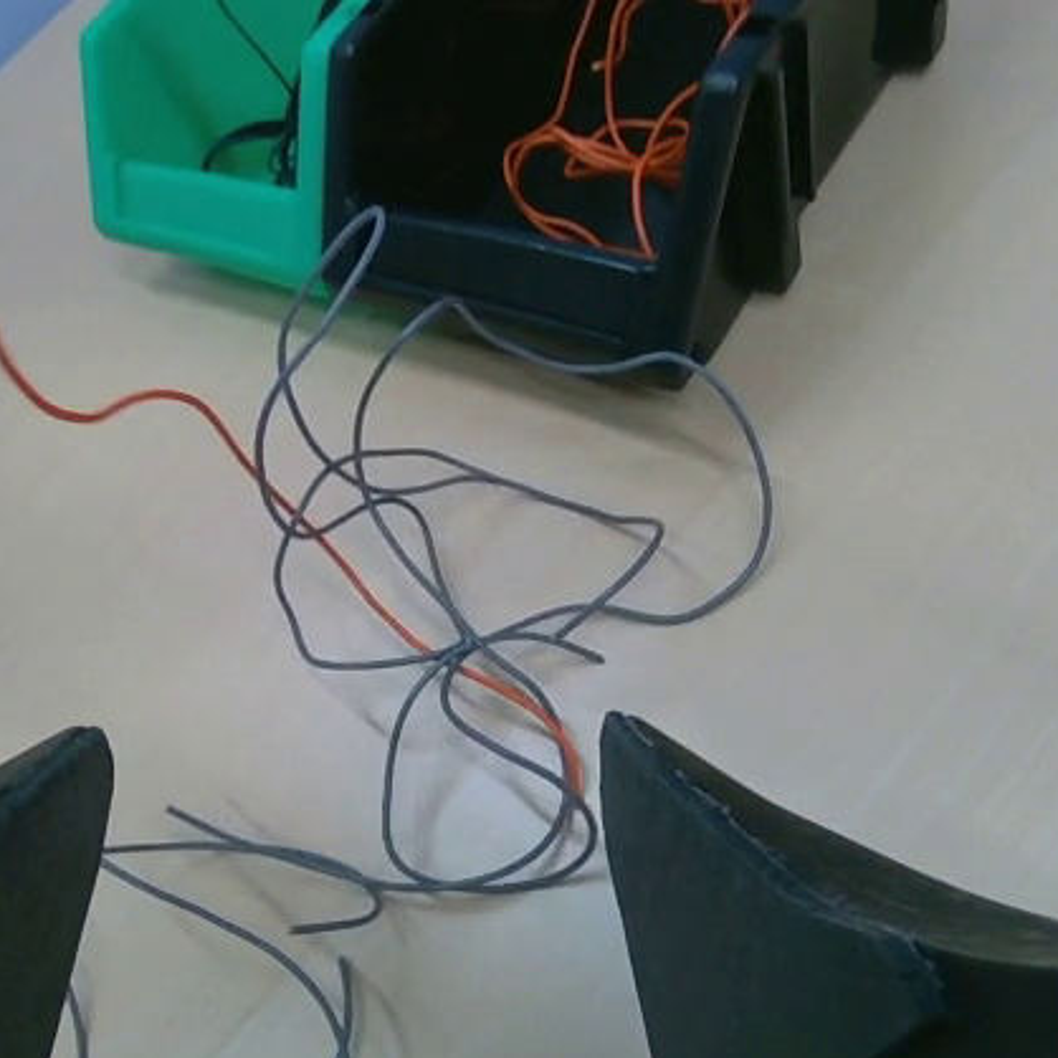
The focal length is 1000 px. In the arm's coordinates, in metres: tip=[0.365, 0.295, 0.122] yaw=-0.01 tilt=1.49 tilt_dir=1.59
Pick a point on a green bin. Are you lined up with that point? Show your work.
Green bin: pixel (175, 77)
Going straight down, the gripper lands at: (516, 922)
Gap right in the image ≈ -0.076 m
Gap up in the image ≈ 0.278 m
Image right, in the arm's axes = (cos(yaw), sin(yaw)) = (cos(-0.01), sin(-0.01)) = (1.000, -0.010)
Image up, in the arm's axes = (-sin(yaw), cos(yaw)) = (0.010, 1.000)
Move = gap right * image right + gap up * image up = -0.076 * (1.000, -0.010) + 0.278 * (0.010, 1.000) = (-0.073, 0.279) m
Target = tip + move = (0.365, 0.295) + (-0.073, 0.279) = (0.292, 0.574) m
Length of the move = sqrt((-0.073)^2 + 0.279^2) = 0.288 m
Lined up (within 0.02 m)? 0.288 >= 0.02, so no
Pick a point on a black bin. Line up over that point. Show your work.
Black bin: pixel (441, 82)
Going straight down, the gripper lands at: (516, 922)
Gap right in the image ≈ 0.017 m, after correcting for the viewing angle (in raw pixels, the point is left of the landing spot)
Gap up in the image ≈ 0.215 m
Image right, in the arm's axes = (cos(yaw), sin(yaw)) = (cos(-0.01), sin(-0.01)) = (1.000, -0.010)
Image up, in the arm's axes = (-sin(yaw), cos(yaw)) = (0.010, 1.000)
Move = gap right * image right + gap up * image up = 0.017 * (1.000, -0.010) + 0.215 * (0.010, 1.000) = (0.019, 0.215) m
Target = tip + move = (0.365, 0.295) + (0.019, 0.215) = (0.384, 0.510) m
Length of the move = sqrt(0.019^2 + 0.215^2) = 0.216 m
Lined up before moving (within 0.02 m)? 0.216 >= 0.02, so no
